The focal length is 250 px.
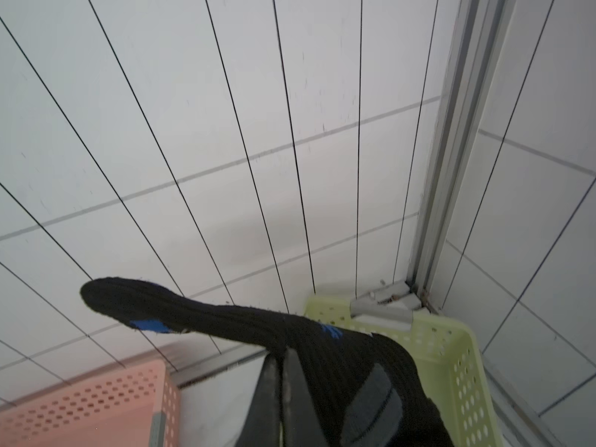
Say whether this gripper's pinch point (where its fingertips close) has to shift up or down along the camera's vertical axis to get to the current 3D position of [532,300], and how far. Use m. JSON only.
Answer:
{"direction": "down", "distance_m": 0.031}

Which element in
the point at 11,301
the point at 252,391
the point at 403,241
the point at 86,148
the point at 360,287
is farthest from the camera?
the point at 360,287

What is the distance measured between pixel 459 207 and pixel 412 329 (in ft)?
0.55

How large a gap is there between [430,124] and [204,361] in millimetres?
475

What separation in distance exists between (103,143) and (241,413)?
0.36 m

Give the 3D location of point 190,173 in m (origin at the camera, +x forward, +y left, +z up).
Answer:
(0.253, 0.112, 0.048)

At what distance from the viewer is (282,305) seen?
411 millimetres

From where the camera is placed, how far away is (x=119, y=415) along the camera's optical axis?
359 mm

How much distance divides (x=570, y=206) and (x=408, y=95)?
0.583 feet

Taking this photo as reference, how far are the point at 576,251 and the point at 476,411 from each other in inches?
6.86

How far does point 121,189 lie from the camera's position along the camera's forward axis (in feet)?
0.78

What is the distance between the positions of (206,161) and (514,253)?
0.36 m

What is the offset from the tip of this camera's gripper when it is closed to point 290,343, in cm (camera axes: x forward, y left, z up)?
(-0.3, -0.3, 1.0)

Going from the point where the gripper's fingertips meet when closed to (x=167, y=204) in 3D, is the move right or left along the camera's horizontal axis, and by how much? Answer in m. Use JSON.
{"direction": "left", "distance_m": 0.135}

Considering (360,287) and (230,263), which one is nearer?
(230,263)

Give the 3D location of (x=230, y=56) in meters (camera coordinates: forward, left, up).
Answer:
(0.214, 0.060, 0.136)

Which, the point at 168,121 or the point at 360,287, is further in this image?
the point at 360,287

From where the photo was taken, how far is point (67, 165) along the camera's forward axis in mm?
211

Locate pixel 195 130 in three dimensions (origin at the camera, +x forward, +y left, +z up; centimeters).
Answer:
(23.4, 9.9, 8.3)

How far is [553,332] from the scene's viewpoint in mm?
294

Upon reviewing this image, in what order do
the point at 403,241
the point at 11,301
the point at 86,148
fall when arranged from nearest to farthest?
the point at 86,148 < the point at 11,301 < the point at 403,241

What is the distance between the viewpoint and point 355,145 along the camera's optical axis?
0.991 feet

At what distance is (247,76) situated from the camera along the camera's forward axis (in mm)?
227

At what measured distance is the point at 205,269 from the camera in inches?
12.70

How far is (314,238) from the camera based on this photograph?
35.9cm

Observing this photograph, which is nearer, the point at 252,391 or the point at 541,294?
the point at 541,294

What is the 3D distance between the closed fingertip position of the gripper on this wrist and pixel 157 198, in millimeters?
226
